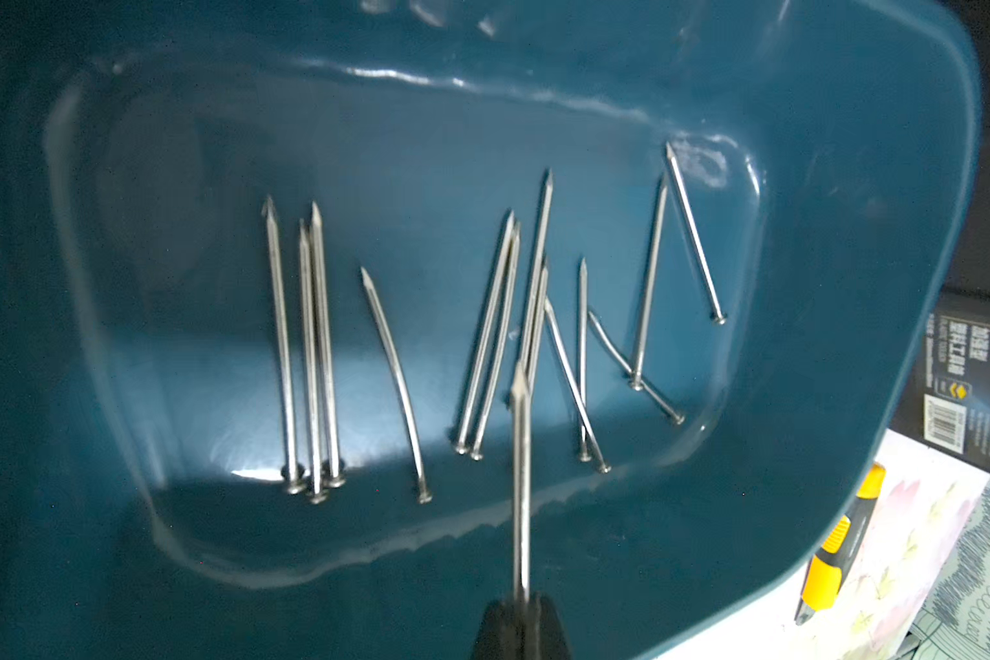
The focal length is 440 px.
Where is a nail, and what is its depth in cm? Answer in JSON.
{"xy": [372, 295], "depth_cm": 12.2}
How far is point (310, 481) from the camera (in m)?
0.13
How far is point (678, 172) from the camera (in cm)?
15.5
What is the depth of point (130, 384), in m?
0.10
